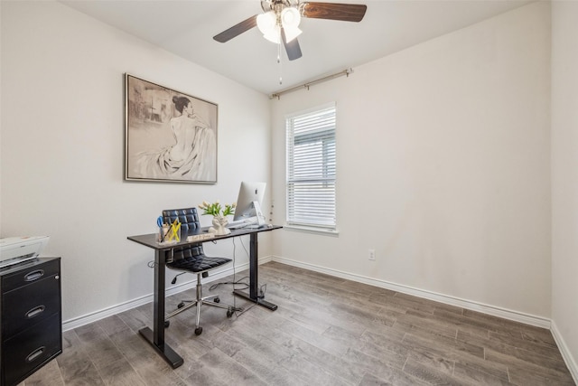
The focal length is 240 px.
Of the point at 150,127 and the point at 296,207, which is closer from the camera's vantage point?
the point at 150,127

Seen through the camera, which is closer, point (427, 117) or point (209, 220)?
point (427, 117)

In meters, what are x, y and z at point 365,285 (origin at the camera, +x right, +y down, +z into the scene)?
(0.95, 1.15, 2.96)

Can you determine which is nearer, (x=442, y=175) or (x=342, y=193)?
(x=442, y=175)

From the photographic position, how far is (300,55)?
2043 millimetres

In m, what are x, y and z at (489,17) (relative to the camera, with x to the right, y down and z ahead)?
(1.86, -1.63, 2.21)

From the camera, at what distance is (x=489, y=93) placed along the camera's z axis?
7.34 feet

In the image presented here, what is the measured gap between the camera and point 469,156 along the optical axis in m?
2.33

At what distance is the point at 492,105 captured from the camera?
7.28 feet

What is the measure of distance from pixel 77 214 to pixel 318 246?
2718mm

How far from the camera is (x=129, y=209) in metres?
2.38

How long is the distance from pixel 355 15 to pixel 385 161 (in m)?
1.63

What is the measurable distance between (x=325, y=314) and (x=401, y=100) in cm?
245

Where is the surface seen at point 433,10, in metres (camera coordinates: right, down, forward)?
(1.28, -1.62, 2.11)

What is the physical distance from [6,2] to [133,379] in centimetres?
280

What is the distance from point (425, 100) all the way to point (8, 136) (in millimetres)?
3688

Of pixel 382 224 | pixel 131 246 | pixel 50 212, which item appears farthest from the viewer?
pixel 382 224

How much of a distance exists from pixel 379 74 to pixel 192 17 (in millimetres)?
2111

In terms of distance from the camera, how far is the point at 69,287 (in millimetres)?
2016

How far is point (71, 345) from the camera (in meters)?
1.79

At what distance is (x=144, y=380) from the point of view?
1.47 m

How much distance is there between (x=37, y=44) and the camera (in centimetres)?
188

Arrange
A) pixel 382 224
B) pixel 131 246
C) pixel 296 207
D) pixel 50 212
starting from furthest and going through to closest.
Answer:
1. pixel 296 207
2. pixel 382 224
3. pixel 131 246
4. pixel 50 212
